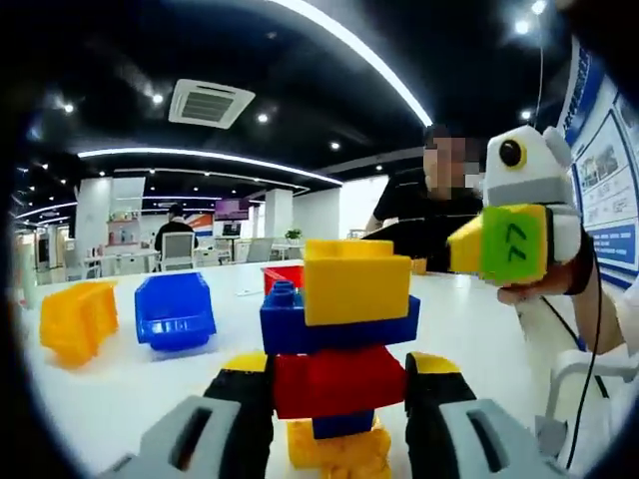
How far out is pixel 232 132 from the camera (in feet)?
9.15

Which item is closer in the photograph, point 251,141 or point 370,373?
point 370,373

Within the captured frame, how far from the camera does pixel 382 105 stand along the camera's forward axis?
2.40m

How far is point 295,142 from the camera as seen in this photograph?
3498 mm

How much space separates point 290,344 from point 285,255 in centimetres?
444.0

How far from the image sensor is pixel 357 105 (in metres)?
2.44

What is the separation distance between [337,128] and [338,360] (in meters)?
3.74

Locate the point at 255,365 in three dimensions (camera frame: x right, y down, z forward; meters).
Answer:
(-0.037, 0.051, 0.084)

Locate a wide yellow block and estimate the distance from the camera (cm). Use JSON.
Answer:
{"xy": [355, 278], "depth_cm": 7.5}

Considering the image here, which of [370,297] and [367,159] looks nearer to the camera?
[370,297]

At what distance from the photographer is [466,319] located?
0.32 m

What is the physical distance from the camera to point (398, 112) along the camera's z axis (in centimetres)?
252.7

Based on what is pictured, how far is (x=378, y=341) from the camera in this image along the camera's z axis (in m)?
0.09

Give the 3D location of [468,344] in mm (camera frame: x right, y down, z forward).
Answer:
(192, 125, 235)

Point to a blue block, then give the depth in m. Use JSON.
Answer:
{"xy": [339, 327], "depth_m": 0.082}

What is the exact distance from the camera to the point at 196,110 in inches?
63.77

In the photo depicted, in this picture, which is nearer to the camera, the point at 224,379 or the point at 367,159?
the point at 224,379

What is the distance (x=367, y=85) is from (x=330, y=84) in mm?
465

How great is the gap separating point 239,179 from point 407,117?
173.15 inches
